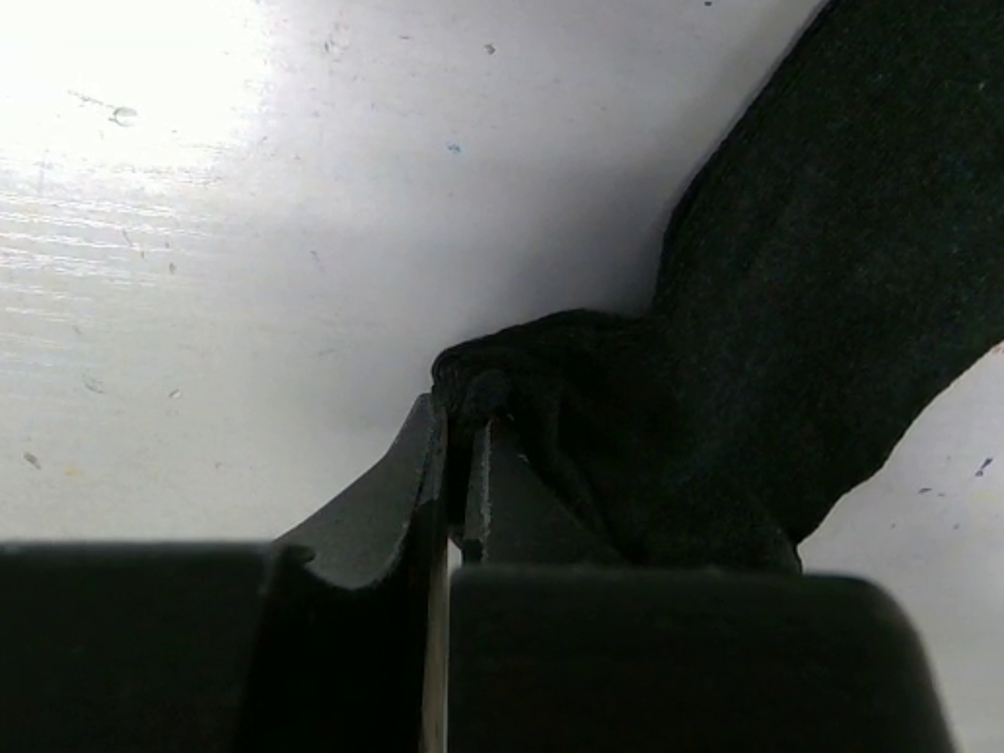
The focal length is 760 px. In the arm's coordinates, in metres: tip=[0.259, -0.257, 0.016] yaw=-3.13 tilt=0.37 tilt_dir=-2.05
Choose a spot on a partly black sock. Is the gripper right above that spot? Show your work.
Partly black sock: at (917, 185)
Going straight down, the gripper lands at: (466, 395)
Offset right in the picture ≈ 0.084 m
Offset up in the picture ≈ 0.043 m
Picture right, in the arm's axes = (cos(yaw), sin(yaw)) = (cos(-3.13), sin(-3.13)) = (-1.000, -0.012)
Picture up, in the arm's axes = (-sin(yaw), cos(yaw)) = (0.012, -1.000)
Move = offset right * picture right + offset up * picture up = 0.084 * (-1.000, -0.012) + 0.043 * (0.012, -1.000) = (-0.083, -0.044) m
New position = tip + move = (0.259, -0.257) + (-0.083, -0.044) = (0.176, -0.301) m
Distance to move = sqrt((-0.083)^2 + (-0.044)^2) = 0.094 m
Lined up (within 0.02 m)? 0.094 >= 0.02, so no
